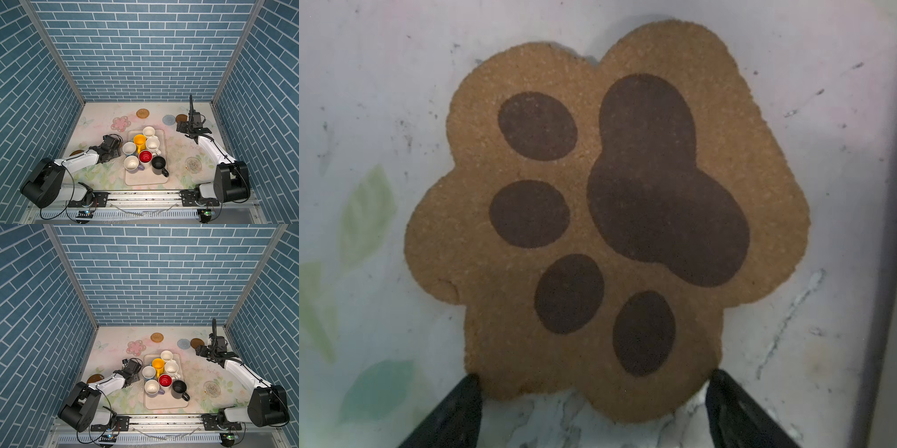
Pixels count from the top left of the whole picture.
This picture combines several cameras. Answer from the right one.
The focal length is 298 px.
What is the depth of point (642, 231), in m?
0.093
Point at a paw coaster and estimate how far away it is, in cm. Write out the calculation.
Position in the image: (607, 217)
Opposite edges: (512, 48), (691, 396)
Size in the image = sqrt((691 - 512)**2 + (396 - 48)**2) = 391 px
Real size ~ 11.8 cm
Depth = focal length * real size / size in the image = 298 * 11.8 / 391 = 9.0 cm
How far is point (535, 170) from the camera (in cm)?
9.1
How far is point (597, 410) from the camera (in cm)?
9.7
